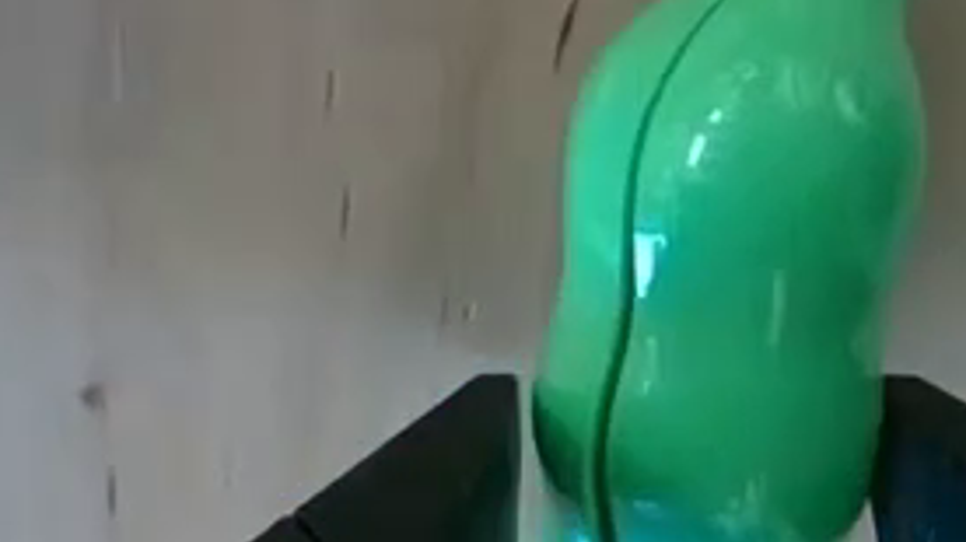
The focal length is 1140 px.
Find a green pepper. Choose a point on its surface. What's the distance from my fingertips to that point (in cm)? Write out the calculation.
Where the fingertips would meet: at (720, 437), depth ≈ 11.0 cm
Green pepper: at (719, 312), depth ≈ 8.4 cm
Forward = object depth − fingertip depth = 8.4 − 11.0 = -2.6 cm
Right of the fingertips ≈ -0.2 cm
Down from the fingertips ≈ -1.4 cm
Distance = √(forward² + right² + down²) = √((-2.6)² + (-0.2)² + (-1.4)²) = 3.0 cm
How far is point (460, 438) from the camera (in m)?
0.089
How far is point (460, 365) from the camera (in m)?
0.114
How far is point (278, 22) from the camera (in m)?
0.100
